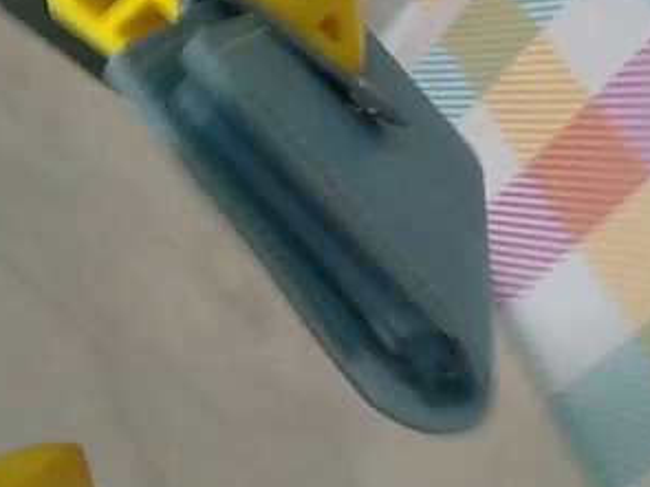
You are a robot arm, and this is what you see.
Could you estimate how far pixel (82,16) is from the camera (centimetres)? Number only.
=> 15.9
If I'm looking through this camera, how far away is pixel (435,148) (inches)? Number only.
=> 7.4
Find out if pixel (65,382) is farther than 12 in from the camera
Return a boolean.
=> true
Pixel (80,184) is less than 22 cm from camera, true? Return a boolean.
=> false
